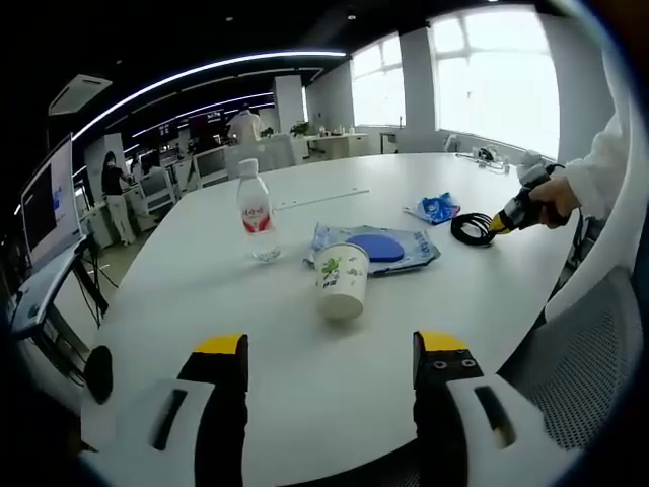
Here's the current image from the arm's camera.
- Range to the blue disc at pixel [383, 249]? Don't use digits.
- Thirty-six centimetres
- Teleop here, how wide is the paper cup at pixel [341, 264] so I can set the jaws? Don't use digits.
- Six centimetres
- Hey, which is nearer the camera, the blue packet at pixel [436, 210] or the paper cup at pixel [341, 264]?
- The paper cup
- Measure longest side of the paper cup at pixel [341, 264]. Don't use digits.
- Nine centimetres
